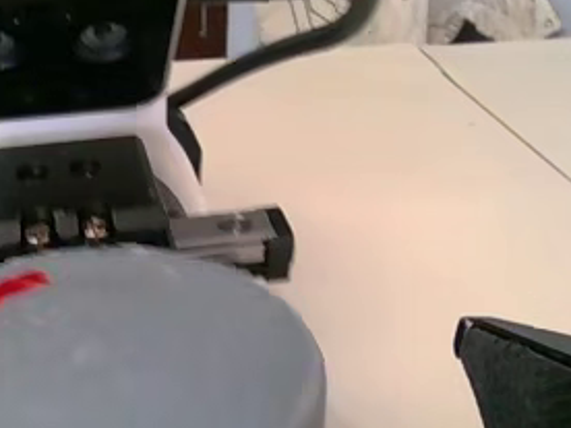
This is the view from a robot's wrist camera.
distance from camera to the point at (x=474, y=331): 10.4 cm
range to the point at (x=114, y=230): 13.3 cm
sensor-to-point at (x=255, y=319) distance: 8.9 cm
the point at (x=263, y=257) distance from the point at (x=549, y=346): 6.7 cm
the point at (x=361, y=5) rearward offset from the point at (x=549, y=346): 8.3 cm
